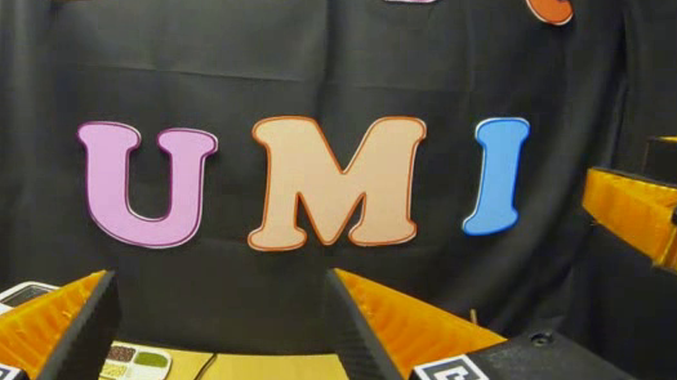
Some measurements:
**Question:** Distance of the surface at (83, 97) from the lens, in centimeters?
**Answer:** Approximately 71.4 cm.

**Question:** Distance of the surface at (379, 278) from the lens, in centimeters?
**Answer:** Approximately 90.3 cm.

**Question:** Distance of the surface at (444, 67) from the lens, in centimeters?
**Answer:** Approximately 82.3 cm.

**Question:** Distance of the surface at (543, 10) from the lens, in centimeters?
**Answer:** Approximately 84.1 cm.

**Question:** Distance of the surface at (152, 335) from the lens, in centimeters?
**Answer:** Approximately 83.7 cm.

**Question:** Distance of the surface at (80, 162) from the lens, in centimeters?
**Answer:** Approximately 73.6 cm.

